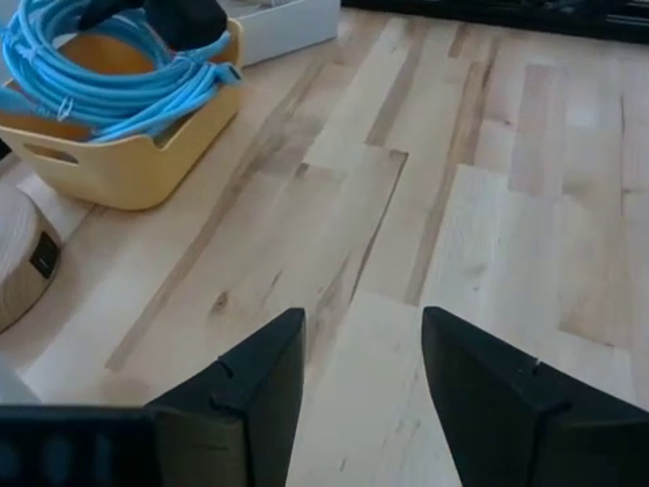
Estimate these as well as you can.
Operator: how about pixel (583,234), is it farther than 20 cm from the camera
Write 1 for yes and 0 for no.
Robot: 1
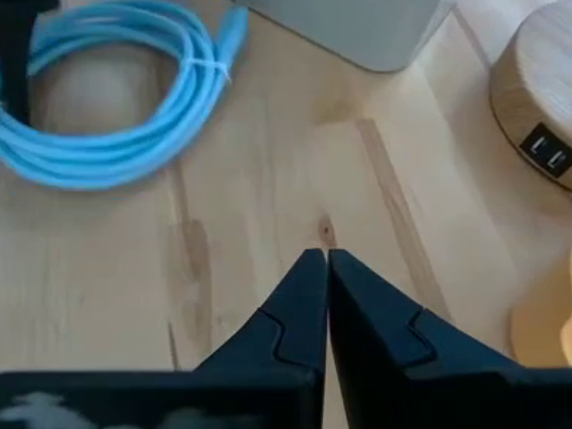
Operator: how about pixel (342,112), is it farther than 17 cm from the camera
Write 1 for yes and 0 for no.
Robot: 1
